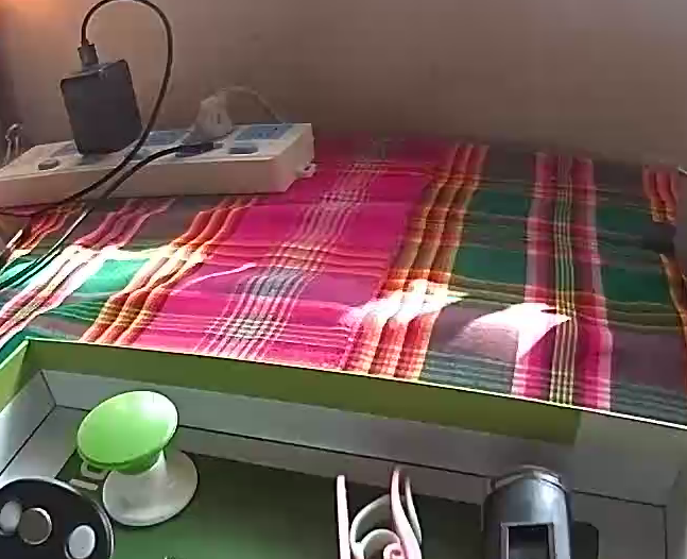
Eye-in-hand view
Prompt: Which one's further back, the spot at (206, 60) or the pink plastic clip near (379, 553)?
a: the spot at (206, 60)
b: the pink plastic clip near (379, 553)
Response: a: the spot at (206, 60)

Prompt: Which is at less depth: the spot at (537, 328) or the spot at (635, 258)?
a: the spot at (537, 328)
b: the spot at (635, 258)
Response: a: the spot at (537, 328)

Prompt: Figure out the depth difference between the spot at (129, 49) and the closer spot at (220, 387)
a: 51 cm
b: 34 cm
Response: b: 34 cm

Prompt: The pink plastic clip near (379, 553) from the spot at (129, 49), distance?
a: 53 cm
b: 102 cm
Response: a: 53 cm

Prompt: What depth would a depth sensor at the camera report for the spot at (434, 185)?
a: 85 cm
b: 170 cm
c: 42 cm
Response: c: 42 cm

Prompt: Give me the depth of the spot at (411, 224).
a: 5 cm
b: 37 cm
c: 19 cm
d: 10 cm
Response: b: 37 cm

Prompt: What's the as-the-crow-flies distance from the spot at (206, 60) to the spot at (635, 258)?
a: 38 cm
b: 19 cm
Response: a: 38 cm

